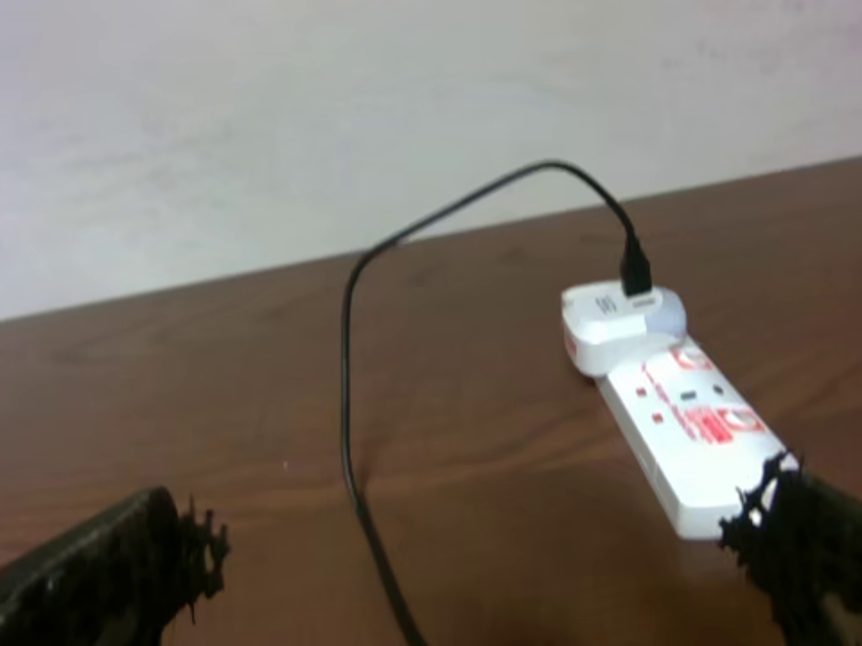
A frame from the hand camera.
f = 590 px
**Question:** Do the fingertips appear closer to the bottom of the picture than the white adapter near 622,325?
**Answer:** yes

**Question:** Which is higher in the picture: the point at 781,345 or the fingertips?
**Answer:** the point at 781,345

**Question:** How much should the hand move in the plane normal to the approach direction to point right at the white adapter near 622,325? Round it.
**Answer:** 9 centimetres right, then 7 centimetres down

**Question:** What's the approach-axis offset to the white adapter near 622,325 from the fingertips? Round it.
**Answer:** 23 centimetres

